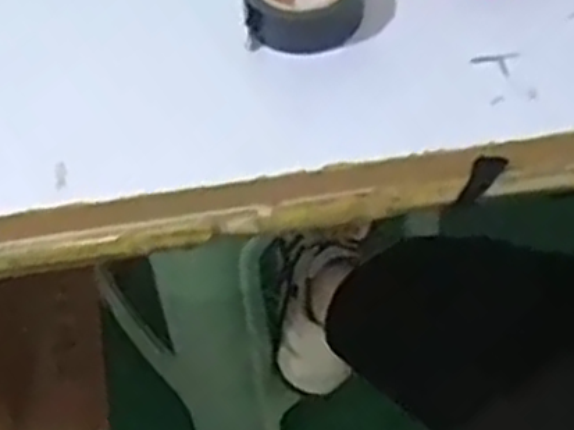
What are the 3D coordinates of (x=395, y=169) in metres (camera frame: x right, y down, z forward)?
(0.038, -0.016, 0.318)

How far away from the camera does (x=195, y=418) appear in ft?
3.334

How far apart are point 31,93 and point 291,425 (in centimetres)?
62.3

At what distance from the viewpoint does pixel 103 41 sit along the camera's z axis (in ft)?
1.627

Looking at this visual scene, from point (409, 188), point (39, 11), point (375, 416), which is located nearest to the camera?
point (409, 188)

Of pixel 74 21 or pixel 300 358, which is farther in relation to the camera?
pixel 300 358

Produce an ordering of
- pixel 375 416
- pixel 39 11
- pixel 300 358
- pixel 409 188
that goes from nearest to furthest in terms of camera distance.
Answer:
pixel 409 188 → pixel 39 11 → pixel 300 358 → pixel 375 416

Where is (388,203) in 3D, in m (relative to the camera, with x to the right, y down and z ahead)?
(0.036, -0.004, 0.324)

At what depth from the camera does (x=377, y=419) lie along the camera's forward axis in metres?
0.989

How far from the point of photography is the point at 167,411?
1.052 meters

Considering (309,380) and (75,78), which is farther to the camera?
(309,380)

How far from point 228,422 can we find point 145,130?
57.5 centimetres

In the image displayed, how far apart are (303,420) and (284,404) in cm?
3.2

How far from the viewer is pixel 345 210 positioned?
32.6cm

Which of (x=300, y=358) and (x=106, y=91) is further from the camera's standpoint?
(x=300, y=358)

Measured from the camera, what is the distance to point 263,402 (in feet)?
3.302

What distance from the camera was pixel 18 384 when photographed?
1.107 m

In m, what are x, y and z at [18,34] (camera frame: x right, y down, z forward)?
(-0.144, -0.097, 0.489)

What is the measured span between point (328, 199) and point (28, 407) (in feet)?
2.911

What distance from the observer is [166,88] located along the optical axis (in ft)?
1.641

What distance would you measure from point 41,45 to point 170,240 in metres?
0.213

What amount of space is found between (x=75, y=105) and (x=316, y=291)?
436mm

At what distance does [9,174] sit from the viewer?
0.494 m
